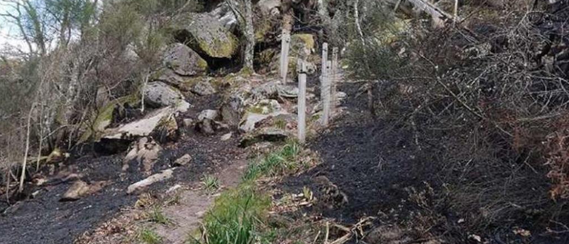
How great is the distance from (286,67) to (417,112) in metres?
7.90

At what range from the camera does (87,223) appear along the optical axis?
22.1ft

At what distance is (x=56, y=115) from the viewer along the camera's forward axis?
10.6 metres

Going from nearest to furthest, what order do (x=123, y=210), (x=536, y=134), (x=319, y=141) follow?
(x=536, y=134)
(x=123, y=210)
(x=319, y=141)

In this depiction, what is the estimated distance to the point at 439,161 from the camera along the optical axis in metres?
4.64

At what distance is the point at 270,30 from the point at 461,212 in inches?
478

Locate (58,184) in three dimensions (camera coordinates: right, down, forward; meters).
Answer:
(-3.87, 1.08, 9.55)

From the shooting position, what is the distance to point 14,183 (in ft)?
31.9

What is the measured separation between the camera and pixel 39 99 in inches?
385

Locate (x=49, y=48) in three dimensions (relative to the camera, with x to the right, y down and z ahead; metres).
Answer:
(-4.31, -1.35, 10.19)

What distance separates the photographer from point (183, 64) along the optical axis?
45.1 ft

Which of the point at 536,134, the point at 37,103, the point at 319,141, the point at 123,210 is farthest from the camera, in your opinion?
the point at 37,103

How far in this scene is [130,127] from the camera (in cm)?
1072

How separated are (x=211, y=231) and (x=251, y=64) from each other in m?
9.56

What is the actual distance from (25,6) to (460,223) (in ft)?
31.8

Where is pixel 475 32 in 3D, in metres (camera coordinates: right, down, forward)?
(1.44, -0.68, 4.36)

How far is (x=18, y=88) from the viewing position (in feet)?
31.6

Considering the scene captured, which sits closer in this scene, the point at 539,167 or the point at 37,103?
the point at 539,167

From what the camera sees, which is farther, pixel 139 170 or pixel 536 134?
pixel 139 170

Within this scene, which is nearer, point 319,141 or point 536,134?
point 536,134

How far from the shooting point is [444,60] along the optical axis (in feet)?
13.6

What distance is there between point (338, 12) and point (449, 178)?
22.9ft

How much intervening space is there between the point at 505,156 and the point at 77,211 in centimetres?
587
